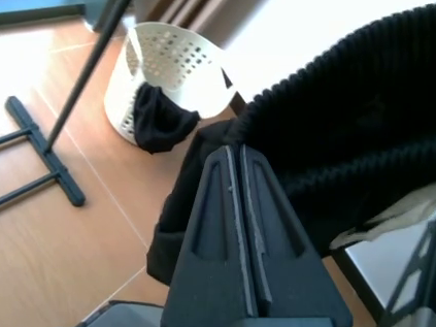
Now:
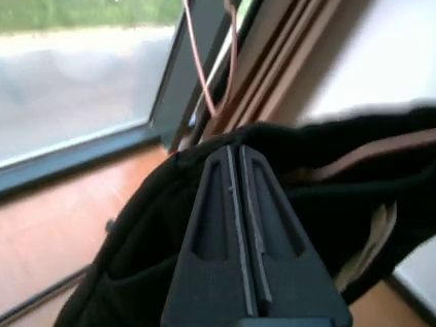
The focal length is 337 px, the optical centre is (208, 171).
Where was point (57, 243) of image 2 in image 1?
out of view
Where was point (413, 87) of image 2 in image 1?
[374, 2]
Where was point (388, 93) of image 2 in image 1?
[346, 4]
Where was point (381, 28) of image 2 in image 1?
out of view
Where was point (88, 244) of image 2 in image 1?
out of view
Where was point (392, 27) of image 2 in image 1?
out of view
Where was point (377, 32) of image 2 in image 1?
out of view
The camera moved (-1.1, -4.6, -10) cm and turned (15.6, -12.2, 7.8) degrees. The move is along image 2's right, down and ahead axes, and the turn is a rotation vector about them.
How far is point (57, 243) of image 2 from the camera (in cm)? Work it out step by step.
Same point in image 1: out of view, so can't triangulate
Depth ≈ 122.3 cm
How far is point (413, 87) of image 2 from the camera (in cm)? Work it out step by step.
Same point in image 1: (374, 2)
Lens distortion: small
With the camera's turn undone = (374, 2) rotated by (-15.6, 12.2, -7.8) degrees = (430, 66)
Disparity in y = 66 - 87 = -21 px
Pixels from centre = 66 - 171 = -105 px
Depth = (focal length · move down - pixels from centre · move ahead) / disparity = (337 · (-4.6) - (-105) · (-10)) / (-21) = (-1550.2 - 1050) / (-21) = -2600.2 / (-21) = 123.8 cm
